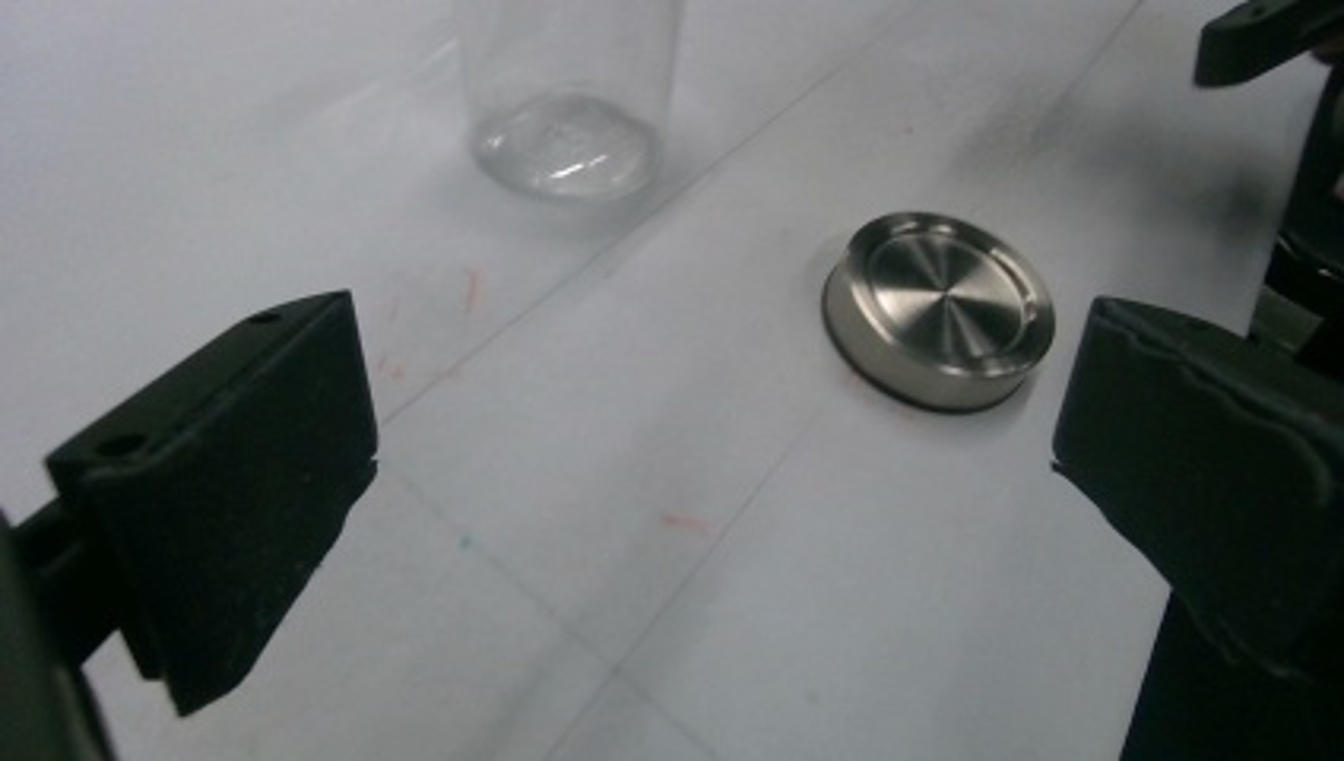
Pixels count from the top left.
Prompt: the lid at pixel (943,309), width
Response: Around 7 centimetres.

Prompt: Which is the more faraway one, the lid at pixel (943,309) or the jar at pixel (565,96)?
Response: The jar.

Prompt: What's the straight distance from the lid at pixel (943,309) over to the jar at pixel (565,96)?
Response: Around 15 centimetres.

